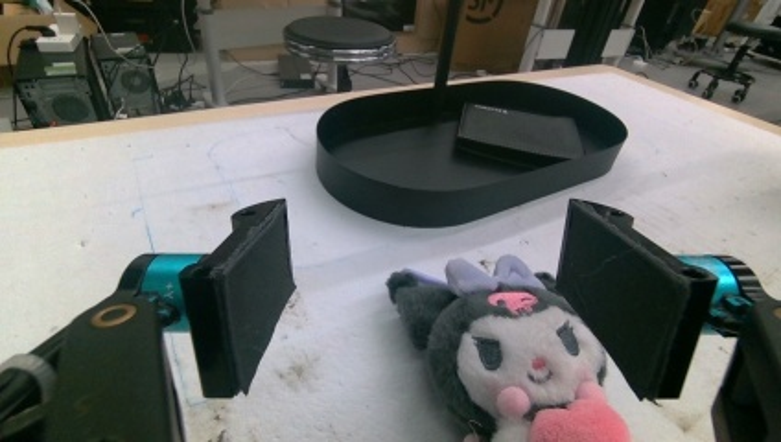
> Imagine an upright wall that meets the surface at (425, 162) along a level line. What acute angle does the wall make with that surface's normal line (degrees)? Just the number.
1
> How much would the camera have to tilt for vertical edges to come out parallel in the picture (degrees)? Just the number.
38
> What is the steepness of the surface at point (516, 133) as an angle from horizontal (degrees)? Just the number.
1
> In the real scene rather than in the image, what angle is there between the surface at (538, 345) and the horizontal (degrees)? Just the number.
4
